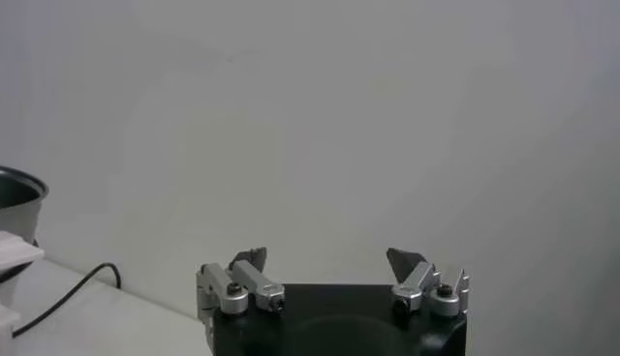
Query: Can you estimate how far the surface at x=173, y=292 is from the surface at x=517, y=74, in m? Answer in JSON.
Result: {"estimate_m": 0.674}
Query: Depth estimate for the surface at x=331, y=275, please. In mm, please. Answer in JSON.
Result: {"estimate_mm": 525}
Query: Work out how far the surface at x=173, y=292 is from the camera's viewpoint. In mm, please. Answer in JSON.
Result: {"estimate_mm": 580}
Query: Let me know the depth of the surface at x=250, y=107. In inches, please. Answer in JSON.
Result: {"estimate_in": 21.6}
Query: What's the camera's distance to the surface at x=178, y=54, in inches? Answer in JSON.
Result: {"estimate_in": 22.7}
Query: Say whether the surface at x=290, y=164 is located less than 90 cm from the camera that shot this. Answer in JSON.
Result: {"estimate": true}
